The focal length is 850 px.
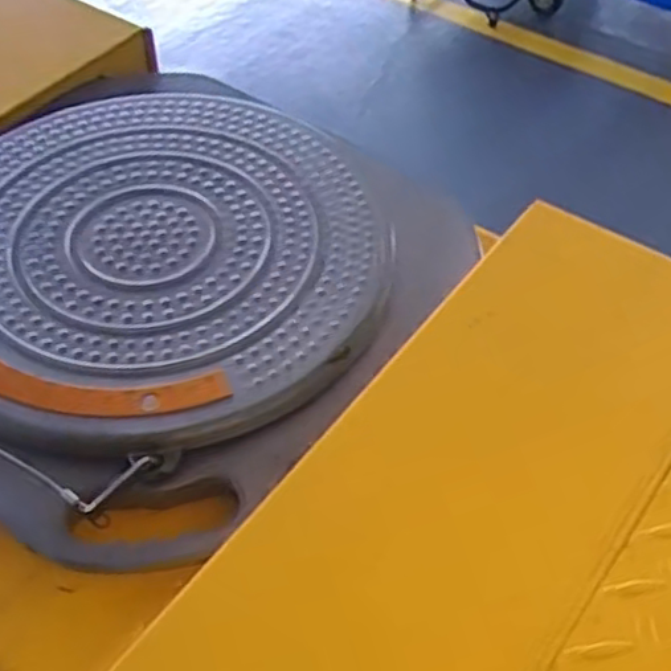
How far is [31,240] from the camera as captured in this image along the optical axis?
0.60 m

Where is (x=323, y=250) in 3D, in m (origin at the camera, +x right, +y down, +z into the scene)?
(-0.008, -0.057, 0.597)

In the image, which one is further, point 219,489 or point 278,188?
point 278,188

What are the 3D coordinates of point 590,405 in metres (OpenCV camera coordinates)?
(0.159, 0.044, 0.531)

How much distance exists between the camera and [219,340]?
540mm

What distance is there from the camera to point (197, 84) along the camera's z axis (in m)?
0.75

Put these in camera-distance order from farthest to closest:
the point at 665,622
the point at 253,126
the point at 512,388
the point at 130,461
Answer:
the point at 253,126
the point at 512,388
the point at 130,461
the point at 665,622

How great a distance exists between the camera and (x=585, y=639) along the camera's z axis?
41.0 cm

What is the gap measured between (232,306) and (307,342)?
0.06 m

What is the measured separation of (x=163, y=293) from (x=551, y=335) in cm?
25.5

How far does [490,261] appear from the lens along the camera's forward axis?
58.5 centimetres

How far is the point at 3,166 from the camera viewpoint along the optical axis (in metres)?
0.65

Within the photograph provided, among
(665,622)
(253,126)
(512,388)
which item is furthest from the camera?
(253,126)

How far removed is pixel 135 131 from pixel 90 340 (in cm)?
22.5

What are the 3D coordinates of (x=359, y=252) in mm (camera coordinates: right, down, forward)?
(16, -56, 595)

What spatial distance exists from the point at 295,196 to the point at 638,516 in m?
0.33

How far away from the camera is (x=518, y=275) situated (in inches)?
22.67

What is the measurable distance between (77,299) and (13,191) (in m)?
0.13

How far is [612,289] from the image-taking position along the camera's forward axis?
57.4 centimetres

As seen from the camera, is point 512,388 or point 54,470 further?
point 512,388

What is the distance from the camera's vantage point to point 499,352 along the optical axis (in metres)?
0.55

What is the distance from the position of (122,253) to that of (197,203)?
0.07 metres

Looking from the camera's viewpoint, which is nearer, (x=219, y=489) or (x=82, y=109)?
(x=219, y=489)
